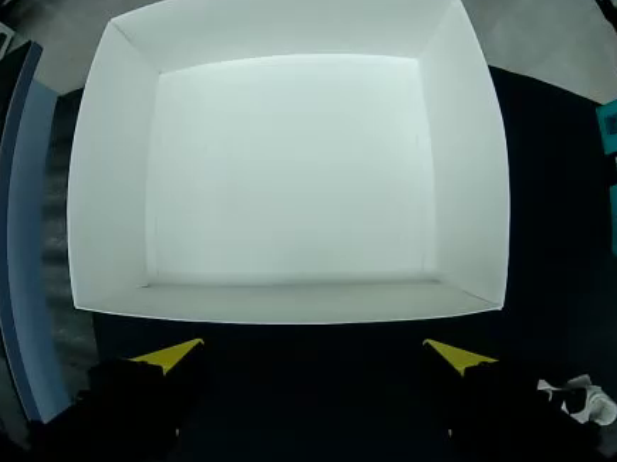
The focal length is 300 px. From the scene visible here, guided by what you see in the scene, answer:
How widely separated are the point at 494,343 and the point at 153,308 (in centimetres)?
42.2

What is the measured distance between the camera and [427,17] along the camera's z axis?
0.253 metres

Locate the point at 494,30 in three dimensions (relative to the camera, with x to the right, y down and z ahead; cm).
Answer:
(29.1, -31.9, 32.5)

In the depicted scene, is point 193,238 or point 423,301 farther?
point 193,238

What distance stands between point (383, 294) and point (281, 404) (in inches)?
8.15

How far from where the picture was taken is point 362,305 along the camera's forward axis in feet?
0.816

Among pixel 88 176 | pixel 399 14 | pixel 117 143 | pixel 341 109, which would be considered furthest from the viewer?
pixel 341 109

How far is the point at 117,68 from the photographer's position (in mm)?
252

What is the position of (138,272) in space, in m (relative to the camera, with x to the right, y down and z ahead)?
(-0.212, 0.052, 0.328)

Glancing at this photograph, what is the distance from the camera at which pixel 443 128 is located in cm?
30.7

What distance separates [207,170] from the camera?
34.8 centimetres

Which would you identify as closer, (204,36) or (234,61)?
(204,36)

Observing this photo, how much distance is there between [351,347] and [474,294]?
16.5cm

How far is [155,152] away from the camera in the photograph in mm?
349

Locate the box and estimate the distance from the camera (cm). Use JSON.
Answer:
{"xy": [112, 169], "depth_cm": 27.3}

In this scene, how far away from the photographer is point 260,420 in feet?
1.136

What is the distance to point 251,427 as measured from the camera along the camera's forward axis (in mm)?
346

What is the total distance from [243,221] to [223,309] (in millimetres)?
136
